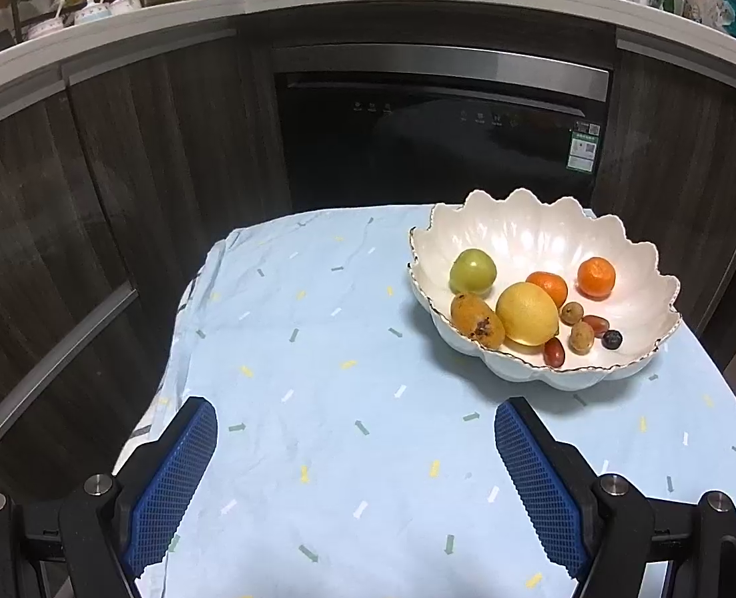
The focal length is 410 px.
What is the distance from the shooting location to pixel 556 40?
46.7 cm

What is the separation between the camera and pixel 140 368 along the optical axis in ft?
2.024

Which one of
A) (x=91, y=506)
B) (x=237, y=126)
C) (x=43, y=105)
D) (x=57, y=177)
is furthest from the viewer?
(x=237, y=126)

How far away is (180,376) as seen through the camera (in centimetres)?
34.7

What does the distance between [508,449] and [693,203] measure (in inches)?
26.75

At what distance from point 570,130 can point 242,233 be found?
1.703 ft

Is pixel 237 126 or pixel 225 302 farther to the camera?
pixel 237 126

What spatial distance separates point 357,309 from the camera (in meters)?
0.422

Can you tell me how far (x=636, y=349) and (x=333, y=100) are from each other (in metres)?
0.620

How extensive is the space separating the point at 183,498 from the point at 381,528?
0.207m

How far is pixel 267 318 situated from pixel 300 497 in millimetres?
197

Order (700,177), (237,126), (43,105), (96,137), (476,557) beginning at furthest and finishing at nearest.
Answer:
1. (237,126)
2. (700,177)
3. (96,137)
4. (43,105)
5. (476,557)

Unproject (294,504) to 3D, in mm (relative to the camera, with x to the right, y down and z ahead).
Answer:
(-51, 147, 264)

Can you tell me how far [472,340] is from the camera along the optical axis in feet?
1.086

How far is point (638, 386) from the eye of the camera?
32.0 centimetres

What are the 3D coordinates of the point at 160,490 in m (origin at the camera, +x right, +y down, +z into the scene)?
(-0.044, 0.042, 0.073)

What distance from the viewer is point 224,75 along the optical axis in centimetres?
61.9

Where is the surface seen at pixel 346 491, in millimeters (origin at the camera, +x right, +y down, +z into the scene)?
(-15, 139, 274)

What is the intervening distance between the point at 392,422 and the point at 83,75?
54.6 centimetres

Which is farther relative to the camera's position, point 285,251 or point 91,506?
point 285,251

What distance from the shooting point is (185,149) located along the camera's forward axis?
1.953 ft

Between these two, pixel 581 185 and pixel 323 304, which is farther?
pixel 581 185

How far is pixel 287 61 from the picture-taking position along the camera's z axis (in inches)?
25.72
